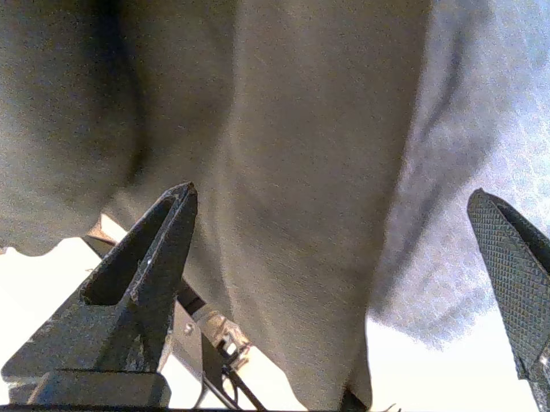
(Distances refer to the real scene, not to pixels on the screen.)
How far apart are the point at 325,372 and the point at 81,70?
159 millimetres

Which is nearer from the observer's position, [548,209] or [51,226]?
[548,209]

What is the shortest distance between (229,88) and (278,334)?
110 millimetres

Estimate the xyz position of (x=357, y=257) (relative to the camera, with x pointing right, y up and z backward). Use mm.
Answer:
(30, -19, -134)

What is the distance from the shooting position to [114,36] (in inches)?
6.38

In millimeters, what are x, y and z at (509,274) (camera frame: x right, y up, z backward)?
(60, -18, -89)

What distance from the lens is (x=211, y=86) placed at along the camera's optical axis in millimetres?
165

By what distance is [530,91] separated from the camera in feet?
0.40

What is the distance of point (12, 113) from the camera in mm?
145

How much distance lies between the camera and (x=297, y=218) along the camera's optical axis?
13.7 cm

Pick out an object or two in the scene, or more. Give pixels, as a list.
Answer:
- garment [300, 143]

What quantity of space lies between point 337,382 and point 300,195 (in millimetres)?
86

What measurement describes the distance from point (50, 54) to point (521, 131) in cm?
17.6

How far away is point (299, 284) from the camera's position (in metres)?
0.14

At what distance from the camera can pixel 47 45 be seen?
0.14 metres

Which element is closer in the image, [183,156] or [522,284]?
[522,284]

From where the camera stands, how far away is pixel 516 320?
86mm

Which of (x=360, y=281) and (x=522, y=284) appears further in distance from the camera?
(x=360, y=281)
